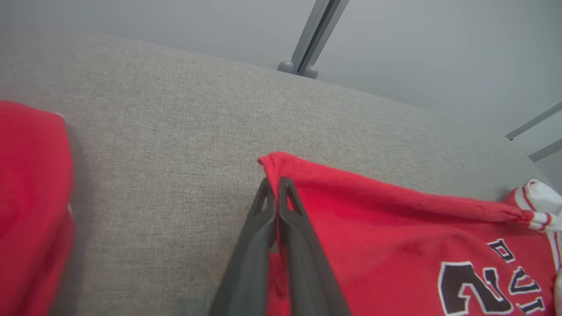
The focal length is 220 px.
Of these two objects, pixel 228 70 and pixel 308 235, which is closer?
pixel 308 235

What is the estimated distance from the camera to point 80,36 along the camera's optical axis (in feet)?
0.679

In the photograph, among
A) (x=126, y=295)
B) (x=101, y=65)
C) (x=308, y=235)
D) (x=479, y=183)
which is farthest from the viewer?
(x=479, y=183)

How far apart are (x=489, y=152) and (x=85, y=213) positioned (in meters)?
0.553

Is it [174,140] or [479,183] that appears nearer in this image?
[174,140]

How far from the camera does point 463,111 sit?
0.774 m

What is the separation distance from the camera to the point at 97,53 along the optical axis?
197 millimetres

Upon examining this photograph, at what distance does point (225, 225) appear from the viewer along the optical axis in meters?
0.138

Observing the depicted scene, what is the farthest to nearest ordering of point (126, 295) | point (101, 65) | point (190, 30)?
point (190, 30) → point (101, 65) → point (126, 295)

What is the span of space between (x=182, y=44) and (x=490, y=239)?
2.084ft

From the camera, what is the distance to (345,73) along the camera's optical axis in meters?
0.613

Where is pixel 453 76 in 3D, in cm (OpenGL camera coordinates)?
(53.6, 28.5, -64.6)

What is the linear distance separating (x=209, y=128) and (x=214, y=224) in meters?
0.083

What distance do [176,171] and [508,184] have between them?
458 millimetres

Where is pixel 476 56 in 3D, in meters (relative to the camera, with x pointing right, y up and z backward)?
(0.565, 0.324, -0.591)

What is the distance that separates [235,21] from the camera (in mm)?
462

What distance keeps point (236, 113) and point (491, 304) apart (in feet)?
0.911

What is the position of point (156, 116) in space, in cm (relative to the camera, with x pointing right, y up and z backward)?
(-9.9, 4.2, -17.0)

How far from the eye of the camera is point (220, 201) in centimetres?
14.5

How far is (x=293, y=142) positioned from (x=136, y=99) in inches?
5.43

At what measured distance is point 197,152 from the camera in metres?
0.162

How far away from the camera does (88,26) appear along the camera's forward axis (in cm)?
42.8

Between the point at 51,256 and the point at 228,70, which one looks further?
the point at 228,70
